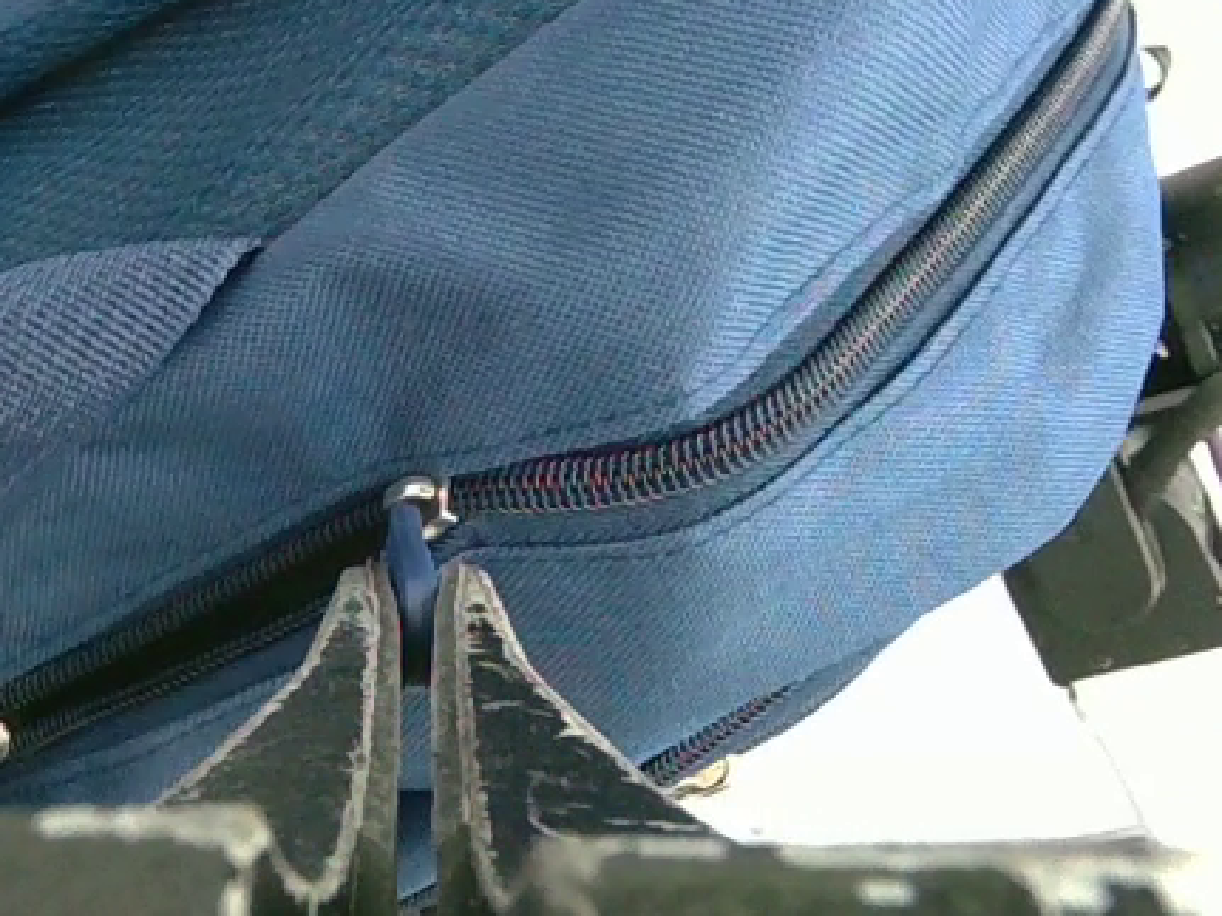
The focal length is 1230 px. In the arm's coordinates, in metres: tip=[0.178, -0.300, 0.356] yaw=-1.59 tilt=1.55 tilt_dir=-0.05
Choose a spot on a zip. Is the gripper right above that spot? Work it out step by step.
Zip: pixel (148, 659)
Where the gripper would land: (104, 756)
Error right in the image: about -0.002 m
Error up in the image: about 0.012 m
Image right, in the arm's axes = (cos(yaw), sin(yaw)) = (cos(-1.59), sin(-1.59)) = (-0.019, -1.000)
Image up, in the arm's axes = (-sin(yaw), cos(yaw)) = (1.000, -0.019)
Move = error right * image right + error up * image up = -0.002 * (-0.019, -1.000) + 0.012 * (1.000, -0.019) = (0.012, 0.002) m
Goal = tip + move = (0.178, -0.300) + (0.012, 0.002) = (0.190, -0.298) m
Length of the move = sqrt(0.012^2 + 0.002^2) = 0.012 m
Lined up (within 0.02 m)? 0.012 < 0.02, so yes
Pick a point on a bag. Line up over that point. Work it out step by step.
Bag: pixel (531, 157)
Where the gripper would land: (104, 756)
Error right in the image: about -0.004 m
Error up in the image: about 0.057 m
Image right, in the arm's axes = (cos(yaw), sin(yaw)) = (cos(-1.59), sin(-1.59)) = (-0.019, -1.000)
Image up, in the arm's axes = (-sin(yaw), cos(yaw)) = (1.000, -0.019)
Move = error right * image right + error up * image up = -0.004 * (-0.019, -1.000) + 0.057 * (1.000, -0.019) = (0.057, 0.003) m
Goal = tip + move = (0.178, -0.300) + (0.057, 0.003) = (0.235, -0.297) m
Length of the move = sqrt(0.057^2 + 0.003^2) = 0.057 m
Lined up before the move (within 0.02 m)? 0.057 >= 0.02, so no
